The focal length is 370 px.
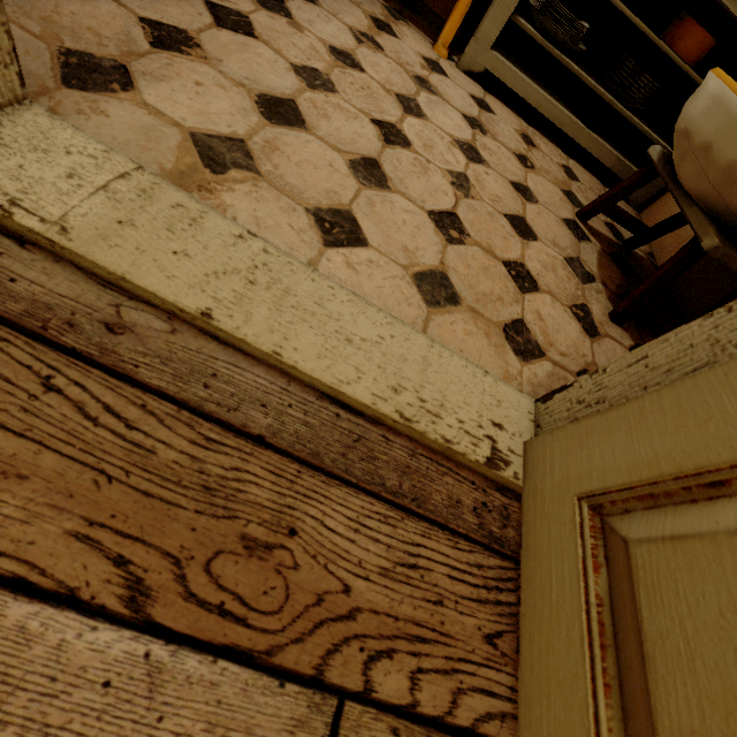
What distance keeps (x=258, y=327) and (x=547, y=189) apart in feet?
5.17

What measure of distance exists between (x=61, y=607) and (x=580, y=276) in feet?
5.15

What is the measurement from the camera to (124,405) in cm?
49

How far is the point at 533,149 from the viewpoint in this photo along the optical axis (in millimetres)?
1795

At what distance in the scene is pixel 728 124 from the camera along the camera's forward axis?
98 cm

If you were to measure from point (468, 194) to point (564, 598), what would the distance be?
1170mm

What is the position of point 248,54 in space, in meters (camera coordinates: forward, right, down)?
(1.04, -0.34, -0.88)

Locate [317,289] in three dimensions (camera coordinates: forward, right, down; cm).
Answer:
(70, -10, -15)

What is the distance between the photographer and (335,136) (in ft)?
3.42

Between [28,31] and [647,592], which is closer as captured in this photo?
[647,592]

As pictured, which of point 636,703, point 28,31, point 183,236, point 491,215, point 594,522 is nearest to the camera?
point 636,703

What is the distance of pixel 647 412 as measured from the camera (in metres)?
0.55

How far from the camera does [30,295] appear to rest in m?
0.50

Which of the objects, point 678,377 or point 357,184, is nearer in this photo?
point 678,377

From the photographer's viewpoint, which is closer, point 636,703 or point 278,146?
point 636,703

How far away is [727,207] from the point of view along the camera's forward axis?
1055mm

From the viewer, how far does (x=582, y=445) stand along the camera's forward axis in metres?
0.63

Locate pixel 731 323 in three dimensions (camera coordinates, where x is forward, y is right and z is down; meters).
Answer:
(0.54, 0.53, -0.07)

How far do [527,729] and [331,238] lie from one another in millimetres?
893

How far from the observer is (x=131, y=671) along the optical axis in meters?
0.38

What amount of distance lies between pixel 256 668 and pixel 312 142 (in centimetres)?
110

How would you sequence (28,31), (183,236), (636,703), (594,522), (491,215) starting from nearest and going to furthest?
(636,703), (594,522), (183,236), (28,31), (491,215)

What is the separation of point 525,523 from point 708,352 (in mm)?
389
